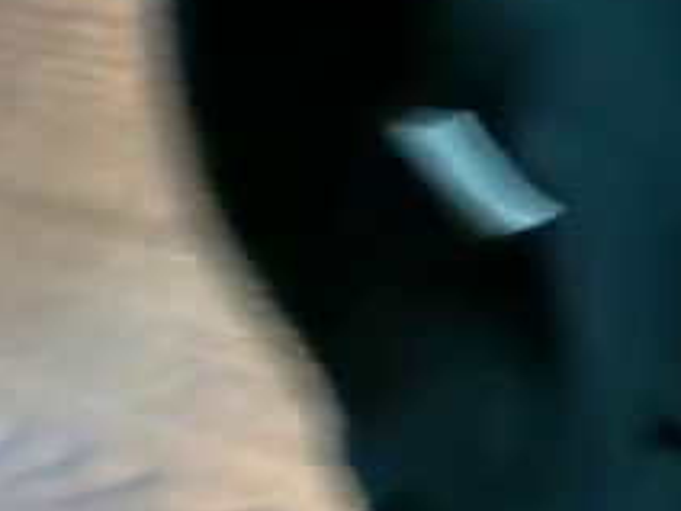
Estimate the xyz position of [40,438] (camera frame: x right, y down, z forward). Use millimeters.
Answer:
(-99, 62, 401)

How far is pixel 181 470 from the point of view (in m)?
0.359

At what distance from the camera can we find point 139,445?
1.205ft

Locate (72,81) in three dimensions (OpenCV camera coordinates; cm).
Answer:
(-7.4, -5.1, 32.3)

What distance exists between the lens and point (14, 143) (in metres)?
0.350

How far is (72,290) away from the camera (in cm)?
35.9

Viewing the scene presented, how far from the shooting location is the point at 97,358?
1.192 ft

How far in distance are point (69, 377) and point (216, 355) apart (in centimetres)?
7.3

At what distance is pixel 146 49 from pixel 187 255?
6.0 cm

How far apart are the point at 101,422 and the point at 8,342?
0.045 meters

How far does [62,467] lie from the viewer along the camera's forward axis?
0.399m

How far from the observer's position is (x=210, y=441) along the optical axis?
13.57 inches

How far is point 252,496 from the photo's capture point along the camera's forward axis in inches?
13.42

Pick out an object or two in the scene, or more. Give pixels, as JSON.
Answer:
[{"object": "small white tag", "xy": [470, 171]}]
